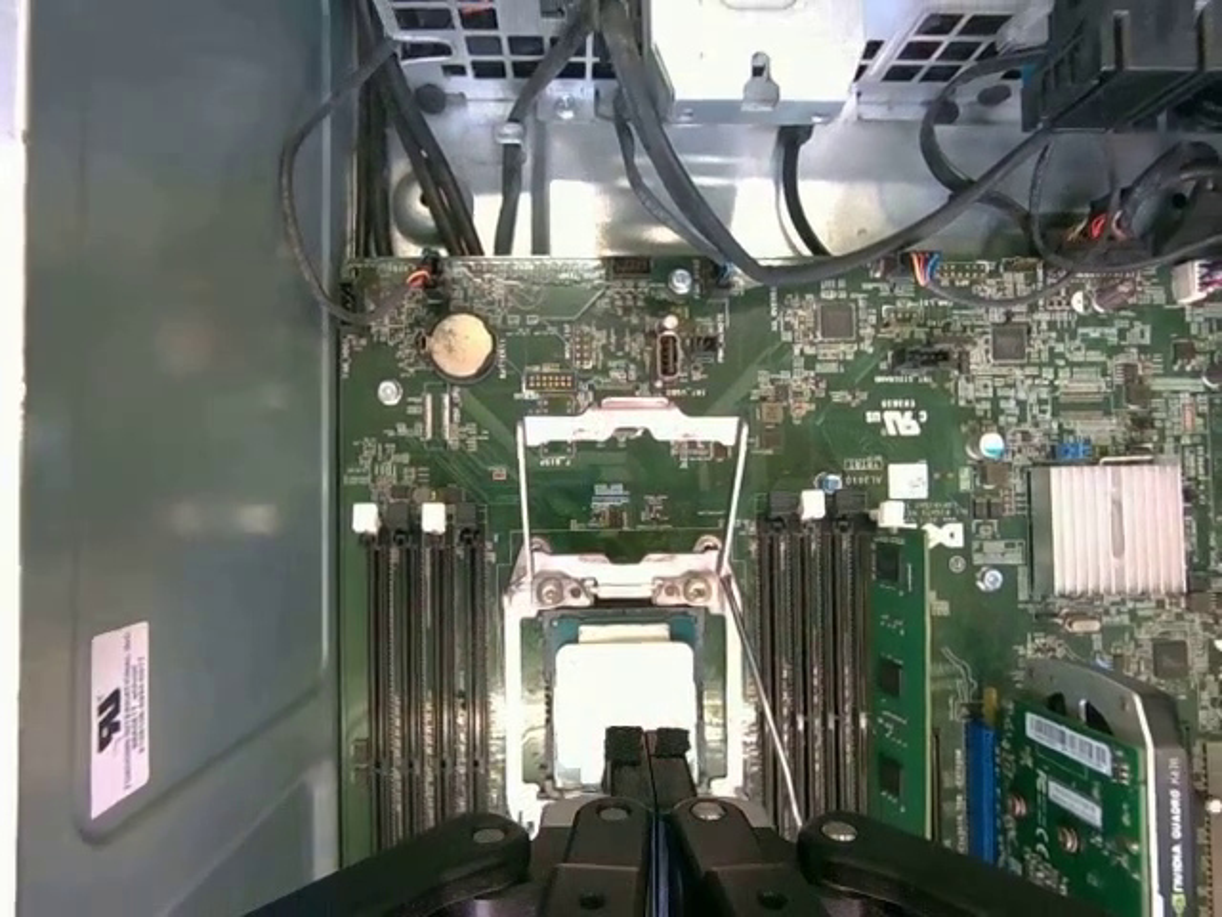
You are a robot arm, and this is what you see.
Question: Would you mind estimating how wide the finned heatsink at column 1102, row 524 is in centimetres? A rough figure will do. Leave out the unit.
Answer: 5

Question: What's the depth to the cpu cover at column 615, row 583 in centimetres? A rough figure will do. Leave out the unit.
Answer: 24

Question: distance camera the green motherboard at column 841, row 404
Answer in centimetres. A rough figure will do. Leave out the unit.
Answer: 25

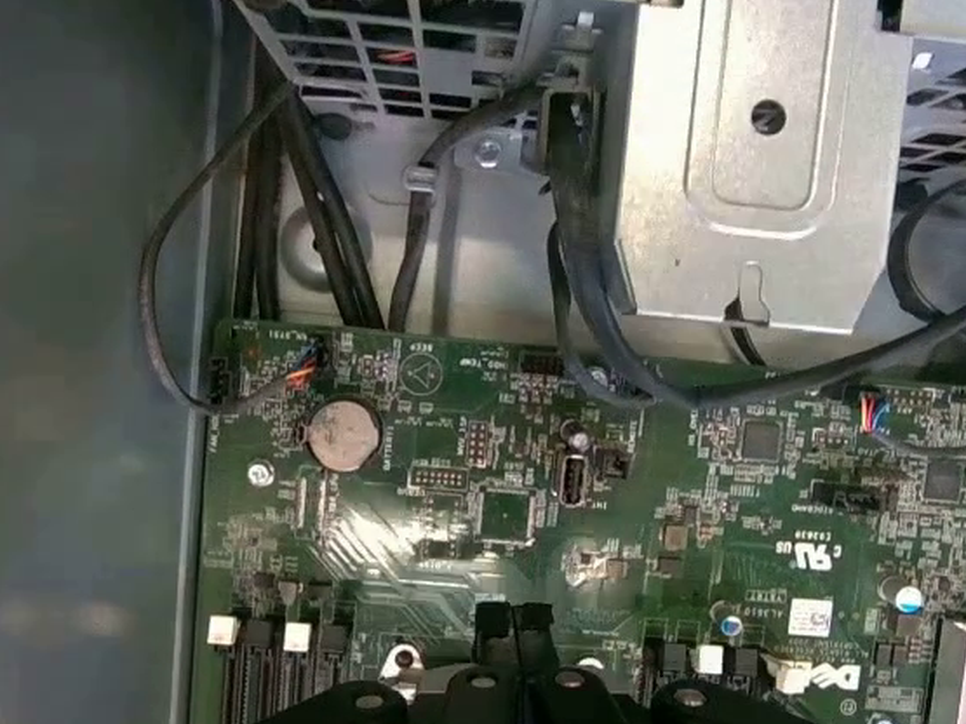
Question: Would you mind estimating how wide the coin battery at column 345, row 432 is in centimetres? A rough figure will do. Leave out the unit.
Answer: 2

Question: What's the depth to the metal drive cage at column 761, row 148 in centimetres? A rough figure will do. Leave out the unit.
Answer: 12

Question: distance camera the coin battery at column 345, row 432
Answer in centimetres. A rough figure will do. Leave out the unit.
Answer: 19

